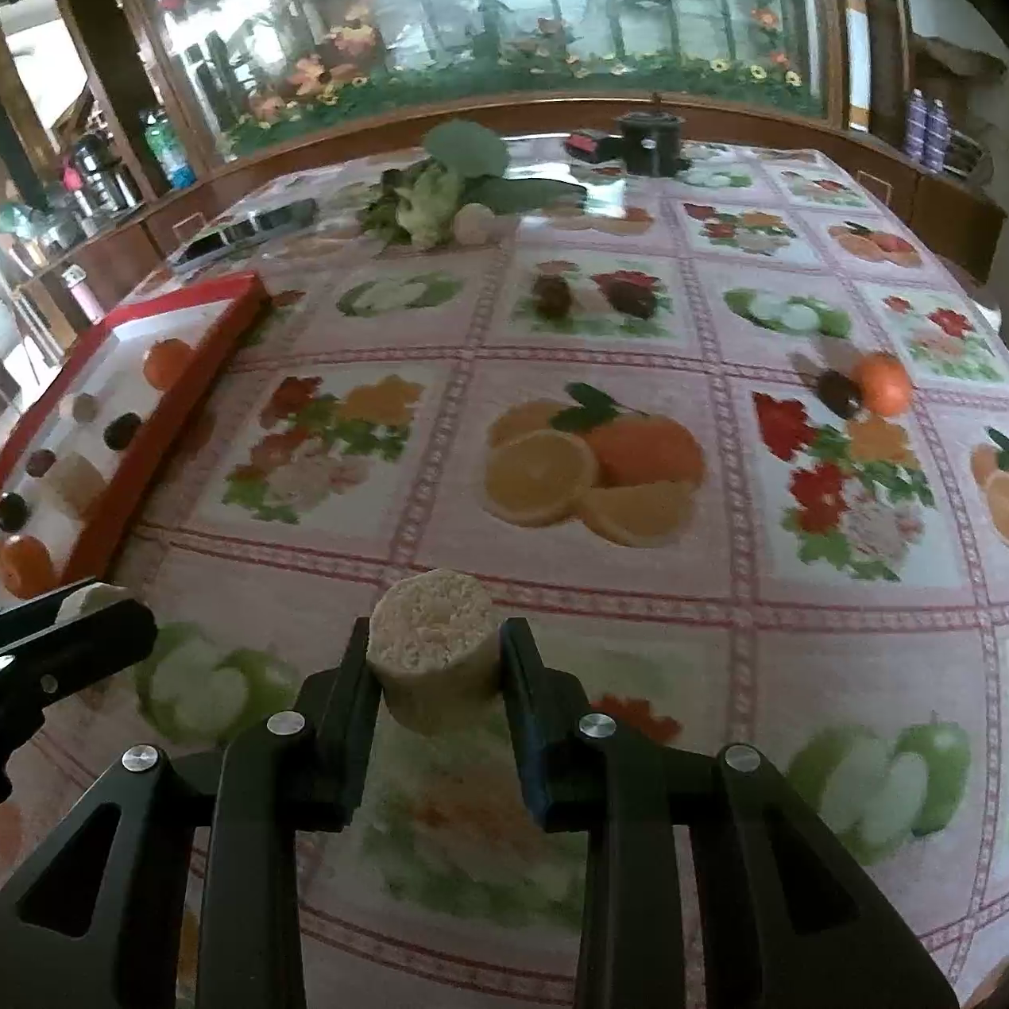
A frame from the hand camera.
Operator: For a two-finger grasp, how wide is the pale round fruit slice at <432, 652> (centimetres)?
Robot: 2.8
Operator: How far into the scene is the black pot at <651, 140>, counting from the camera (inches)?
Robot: 12.7
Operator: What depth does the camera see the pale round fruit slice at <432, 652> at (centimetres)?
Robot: 9.6
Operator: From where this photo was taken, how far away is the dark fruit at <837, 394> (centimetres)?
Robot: 16.1
